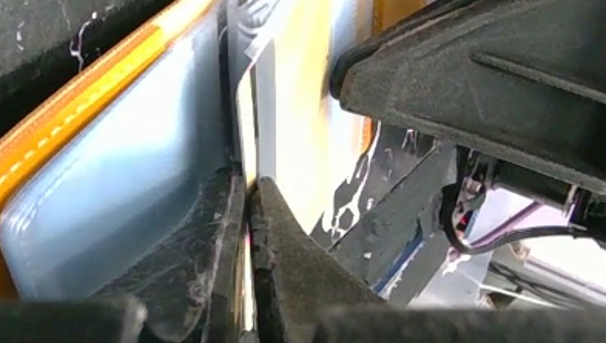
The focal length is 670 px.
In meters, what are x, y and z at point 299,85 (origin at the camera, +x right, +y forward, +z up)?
(-0.001, 0.164, 0.021)

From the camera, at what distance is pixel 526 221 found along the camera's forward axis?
57.0 centimetres

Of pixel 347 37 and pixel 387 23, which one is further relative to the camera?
pixel 387 23

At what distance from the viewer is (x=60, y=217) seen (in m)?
0.101

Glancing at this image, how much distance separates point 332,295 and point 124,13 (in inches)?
2.55

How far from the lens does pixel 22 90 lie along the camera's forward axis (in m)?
0.102

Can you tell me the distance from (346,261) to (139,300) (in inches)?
8.94

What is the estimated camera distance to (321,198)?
0.208m

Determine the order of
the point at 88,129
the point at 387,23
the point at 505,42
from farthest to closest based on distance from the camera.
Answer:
the point at 387,23 → the point at 505,42 → the point at 88,129

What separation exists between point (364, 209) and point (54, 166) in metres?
0.205

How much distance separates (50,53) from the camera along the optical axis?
104 mm

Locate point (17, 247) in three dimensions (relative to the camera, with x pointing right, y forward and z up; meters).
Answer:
(-0.041, 0.094, -0.011)

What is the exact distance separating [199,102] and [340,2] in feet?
0.199

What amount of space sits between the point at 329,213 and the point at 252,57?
12.7 cm

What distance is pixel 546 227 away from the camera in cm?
49.7

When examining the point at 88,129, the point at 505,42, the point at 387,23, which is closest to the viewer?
the point at 88,129

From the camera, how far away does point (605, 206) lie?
466mm

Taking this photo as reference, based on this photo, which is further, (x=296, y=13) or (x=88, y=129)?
(x=296, y=13)

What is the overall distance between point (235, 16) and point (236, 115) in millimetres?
20

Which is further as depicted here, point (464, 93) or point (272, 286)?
point (464, 93)

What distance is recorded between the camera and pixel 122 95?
11.0 centimetres

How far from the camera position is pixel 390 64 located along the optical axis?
17.1cm

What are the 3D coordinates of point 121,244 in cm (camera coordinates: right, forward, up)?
(-3.2, 11.8, -1.3)
